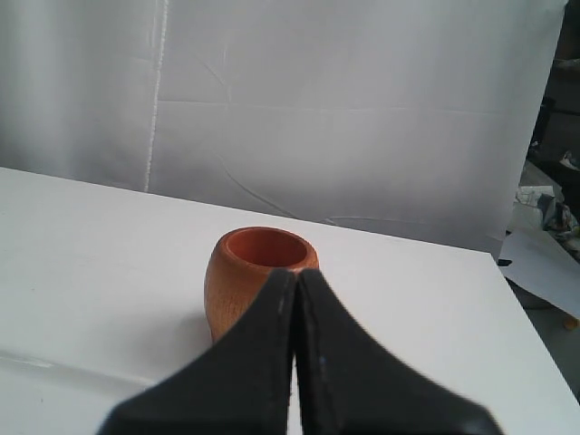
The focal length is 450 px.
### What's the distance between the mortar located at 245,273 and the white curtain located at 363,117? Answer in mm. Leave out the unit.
472

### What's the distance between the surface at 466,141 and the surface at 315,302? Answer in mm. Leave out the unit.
723

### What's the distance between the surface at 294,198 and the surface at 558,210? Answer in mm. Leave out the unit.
2647

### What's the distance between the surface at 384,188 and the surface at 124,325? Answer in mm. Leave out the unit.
510

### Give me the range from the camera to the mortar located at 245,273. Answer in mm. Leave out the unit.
364

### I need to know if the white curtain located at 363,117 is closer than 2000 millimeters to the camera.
yes

